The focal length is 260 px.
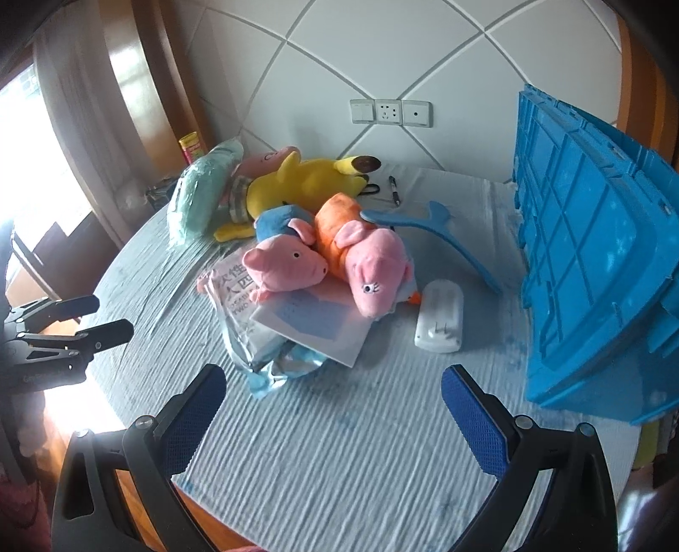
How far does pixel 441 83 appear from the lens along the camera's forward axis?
51.9 centimetres

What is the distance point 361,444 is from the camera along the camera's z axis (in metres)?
0.279

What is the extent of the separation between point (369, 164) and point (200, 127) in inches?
34.23

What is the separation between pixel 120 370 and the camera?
1.281 feet

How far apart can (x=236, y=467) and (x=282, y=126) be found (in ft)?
3.358

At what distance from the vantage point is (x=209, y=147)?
2.992 feet

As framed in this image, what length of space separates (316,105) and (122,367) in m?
0.934

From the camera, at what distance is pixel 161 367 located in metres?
0.385

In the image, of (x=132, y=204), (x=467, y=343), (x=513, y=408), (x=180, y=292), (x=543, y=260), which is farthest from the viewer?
(x=132, y=204)

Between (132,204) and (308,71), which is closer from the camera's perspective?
(308,71)

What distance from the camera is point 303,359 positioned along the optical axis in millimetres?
352

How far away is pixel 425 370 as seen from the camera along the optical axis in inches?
12.83

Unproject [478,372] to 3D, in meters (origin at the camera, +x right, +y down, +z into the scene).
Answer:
(0.197, 0.112, 0.307)

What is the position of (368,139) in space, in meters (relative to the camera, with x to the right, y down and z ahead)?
(0.116, -0.504, 0.768)

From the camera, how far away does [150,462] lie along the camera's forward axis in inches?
1.88

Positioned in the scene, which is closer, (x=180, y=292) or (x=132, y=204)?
(x=180, y=292)

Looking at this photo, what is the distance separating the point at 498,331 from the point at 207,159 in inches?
23.54
